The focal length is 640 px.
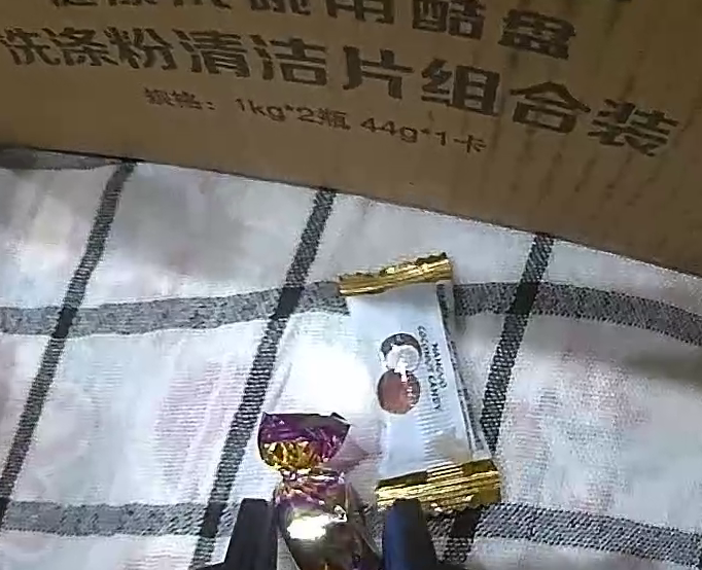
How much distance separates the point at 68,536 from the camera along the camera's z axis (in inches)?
5.30

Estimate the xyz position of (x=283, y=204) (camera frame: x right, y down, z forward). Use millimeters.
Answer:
(-17, -21, 161)

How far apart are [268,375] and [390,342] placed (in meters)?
0.030

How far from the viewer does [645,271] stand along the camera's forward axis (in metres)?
0.148

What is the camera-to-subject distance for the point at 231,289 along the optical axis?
15.4 centimetres

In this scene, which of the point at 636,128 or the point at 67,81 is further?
the point at 67,81

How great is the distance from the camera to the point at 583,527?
0.421 ft

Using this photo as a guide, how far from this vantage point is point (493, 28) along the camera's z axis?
0.290 ft

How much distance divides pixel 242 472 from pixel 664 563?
0.331 feet

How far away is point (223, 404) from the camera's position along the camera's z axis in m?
0.144

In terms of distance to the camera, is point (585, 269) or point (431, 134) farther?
point (585, 269)

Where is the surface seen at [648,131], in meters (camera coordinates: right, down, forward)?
(0.051, -0.027, 0.099)

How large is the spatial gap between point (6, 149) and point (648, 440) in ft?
0.649

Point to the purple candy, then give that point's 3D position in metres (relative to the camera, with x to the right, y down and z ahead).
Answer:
(325, 534), at (-0.005, 0.046, 0.111)

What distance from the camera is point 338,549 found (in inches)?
4.39

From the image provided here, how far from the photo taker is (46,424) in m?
0.145
